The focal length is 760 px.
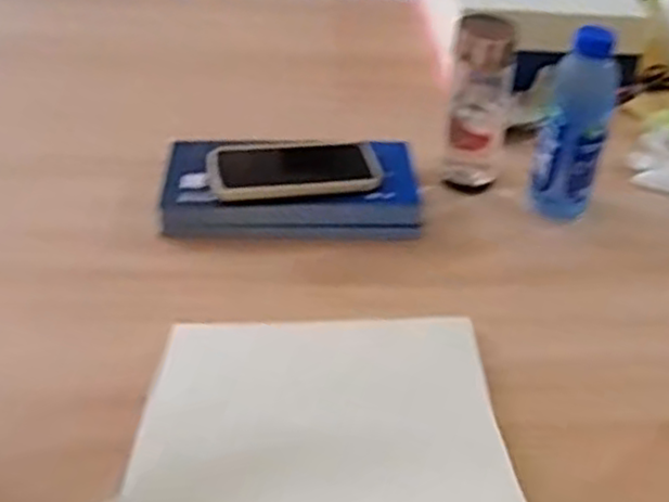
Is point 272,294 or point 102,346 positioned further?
point 272,294

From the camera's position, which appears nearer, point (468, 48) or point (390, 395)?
point (390, 395)

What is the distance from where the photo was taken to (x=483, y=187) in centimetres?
85.5

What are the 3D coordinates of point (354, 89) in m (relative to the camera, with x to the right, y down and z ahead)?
(0.030, -0.216, 1.027)

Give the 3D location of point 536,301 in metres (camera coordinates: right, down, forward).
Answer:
(0.202, 0.051, 0.737)

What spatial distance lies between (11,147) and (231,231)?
27.9 centimetres

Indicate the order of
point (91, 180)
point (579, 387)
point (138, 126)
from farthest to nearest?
point (138, 126)
point (91, 180)
point (579, 387)

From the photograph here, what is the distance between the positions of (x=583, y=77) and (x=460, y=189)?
19.4 cm

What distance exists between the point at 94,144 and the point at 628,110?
0.680 metres

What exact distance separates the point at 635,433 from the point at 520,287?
0.672 feet

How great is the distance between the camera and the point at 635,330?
696 mm

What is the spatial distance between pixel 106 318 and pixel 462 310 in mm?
322

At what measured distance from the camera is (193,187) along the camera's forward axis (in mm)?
783

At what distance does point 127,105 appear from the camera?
0.959m

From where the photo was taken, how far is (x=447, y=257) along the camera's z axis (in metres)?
0.792

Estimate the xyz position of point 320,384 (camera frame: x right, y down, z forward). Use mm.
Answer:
(-8, 99, 567)

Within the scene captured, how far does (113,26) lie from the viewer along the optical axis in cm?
111.5

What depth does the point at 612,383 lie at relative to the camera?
25.20 inches

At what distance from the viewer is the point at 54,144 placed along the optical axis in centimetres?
89.2

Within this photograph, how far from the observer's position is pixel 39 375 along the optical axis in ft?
2.070

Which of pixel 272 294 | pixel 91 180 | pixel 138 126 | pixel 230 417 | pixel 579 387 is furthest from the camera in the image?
pixel 138 126

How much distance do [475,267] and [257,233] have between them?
0.742 ft
